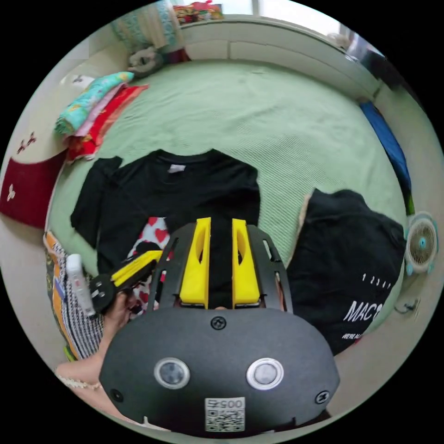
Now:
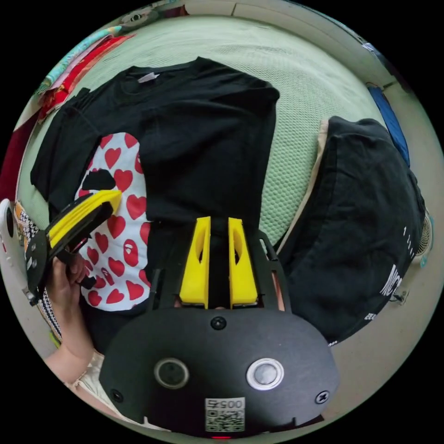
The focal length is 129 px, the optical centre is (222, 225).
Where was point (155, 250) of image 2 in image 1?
hidden
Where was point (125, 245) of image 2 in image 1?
hidden
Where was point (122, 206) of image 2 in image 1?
hidden
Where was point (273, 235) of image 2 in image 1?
hidden
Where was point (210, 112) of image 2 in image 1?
[225, 206]
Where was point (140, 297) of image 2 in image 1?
hidden
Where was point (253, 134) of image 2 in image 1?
[253, 222]
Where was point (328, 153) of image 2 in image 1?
[301, 233]
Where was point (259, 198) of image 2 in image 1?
hidden
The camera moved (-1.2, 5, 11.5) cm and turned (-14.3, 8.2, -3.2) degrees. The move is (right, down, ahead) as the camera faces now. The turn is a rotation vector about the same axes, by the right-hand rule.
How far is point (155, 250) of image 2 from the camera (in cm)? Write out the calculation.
Same point in image 1: hidden, so can't triangulate
Depth by eye: about 15.7 cm
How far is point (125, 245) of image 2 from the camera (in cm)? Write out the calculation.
Same point in image 1: hidden, so can't triangulate
Depth by eye: about 15.4 cm
